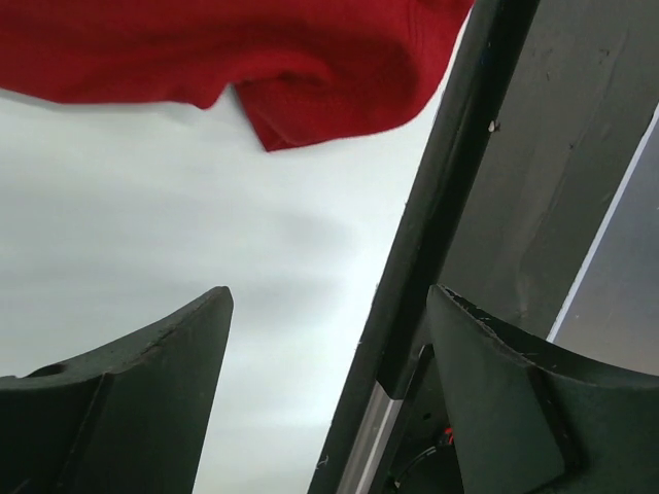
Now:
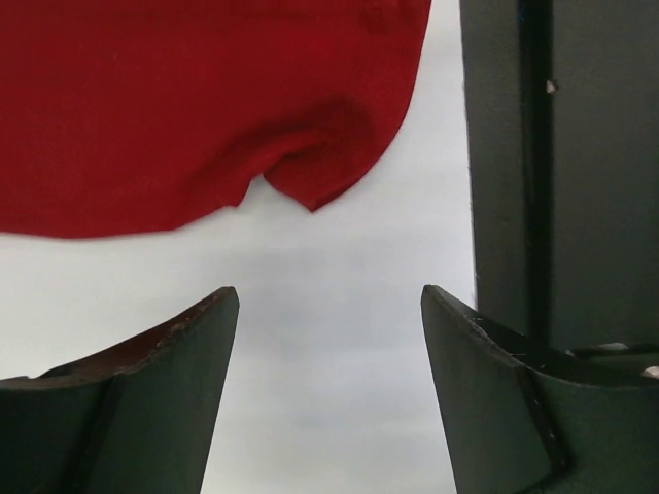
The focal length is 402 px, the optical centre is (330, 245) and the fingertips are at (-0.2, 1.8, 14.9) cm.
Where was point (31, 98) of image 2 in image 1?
out of view
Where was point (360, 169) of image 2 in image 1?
[371, 128]
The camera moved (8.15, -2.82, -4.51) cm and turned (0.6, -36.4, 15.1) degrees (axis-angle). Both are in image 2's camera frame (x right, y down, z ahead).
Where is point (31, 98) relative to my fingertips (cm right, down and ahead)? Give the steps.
In image 1: out of view, so can't triangulate
Depth by eye ≈ 18.7 cm
Right of the camera = (x − centre x) × depth / focal length = (31 − 330) × 18.7 / 402 = -13.9 cm
Down from the camera = (y − centre y) × depth / focal length = (98 − 245) × 18.7 / 402 = -6.8 cm
Offset = (right, down, depth) − fingertips = (-13.9, -6.8, 18.7) − (-0.2, 1.8, 14.9) = (-13.7, -8.6, 3.8) cm
Between the fingers? no
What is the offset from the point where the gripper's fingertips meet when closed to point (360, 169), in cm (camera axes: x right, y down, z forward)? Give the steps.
In image 1: (371, 128)
Lens distortion: small
Corrected for the turn = (371, 128) rotated by (-0.6, 36.4, -15.1) degrees = (640, 49)
Parallax in x = 640 − 360 = 280 px
Pixels from centre = 640 − 330 = 310 px
Depth = (focal length × move right − pixels from centre × move ahead) / parallax = (402 × 8.15 − 310 × (-4.51)) / 280 = (3276.3 − (-1398.1)) / 280 = 4674.4 / 280 = 16.7 cm
Right of the camera = (x − centre x) × depth / focal length = (360 − 330) × 16.7 / 402 = 1.2 cm
Down from the camera = (y − centre y) × depth / focal length = (169 − 245) × 16.7 / 402 = -3.2 cm
Offset = (right, down, depth) − fingertips = (1.2, -3.2, 16.7) − (-0.2, 1.8, 14.9) = (1.4, -5.0, 1.8) cm
Between the fingers? no
